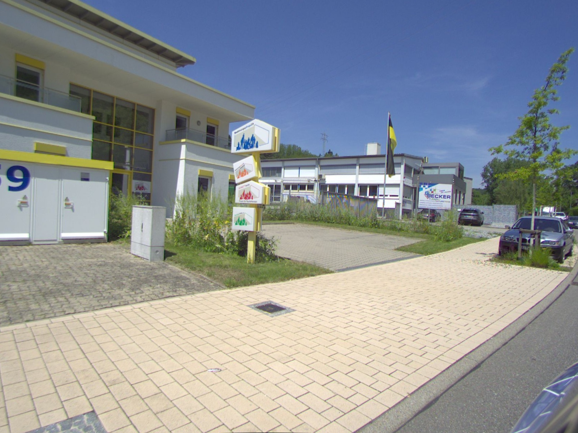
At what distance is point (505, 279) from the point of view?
8.23m

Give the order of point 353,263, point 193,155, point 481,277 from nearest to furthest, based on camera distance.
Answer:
point 481,277
point 353,263
point 193,155

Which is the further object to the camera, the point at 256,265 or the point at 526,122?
the point at 526,122

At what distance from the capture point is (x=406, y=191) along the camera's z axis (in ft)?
128

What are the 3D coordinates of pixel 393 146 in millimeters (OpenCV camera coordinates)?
(7309, -4747, 25729)

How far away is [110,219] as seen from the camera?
10477 millimetres

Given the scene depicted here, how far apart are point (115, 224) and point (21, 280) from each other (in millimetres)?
4634

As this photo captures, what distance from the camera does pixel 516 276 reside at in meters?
8.69

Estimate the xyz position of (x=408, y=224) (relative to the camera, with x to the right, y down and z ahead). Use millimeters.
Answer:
(6218, 381, 19286)

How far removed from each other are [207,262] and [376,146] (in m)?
52.0

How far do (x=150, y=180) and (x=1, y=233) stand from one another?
1269 cm

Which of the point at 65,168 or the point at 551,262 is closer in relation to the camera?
the point at 65,168

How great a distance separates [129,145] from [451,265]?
16.4 meters

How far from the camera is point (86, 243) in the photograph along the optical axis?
8909 millimetres

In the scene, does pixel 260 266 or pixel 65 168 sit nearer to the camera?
pixel 260 266

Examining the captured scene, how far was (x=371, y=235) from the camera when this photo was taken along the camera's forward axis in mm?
17376

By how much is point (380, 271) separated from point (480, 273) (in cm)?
247

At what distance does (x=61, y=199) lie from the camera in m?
8.54

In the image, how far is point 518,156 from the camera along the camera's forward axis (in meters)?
11.0

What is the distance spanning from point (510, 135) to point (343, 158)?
102ft

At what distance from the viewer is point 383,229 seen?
19.5m

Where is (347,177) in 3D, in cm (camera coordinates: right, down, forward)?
(671, -433, 4188)

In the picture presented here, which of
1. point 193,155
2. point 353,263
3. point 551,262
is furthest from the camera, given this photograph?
point 193,155
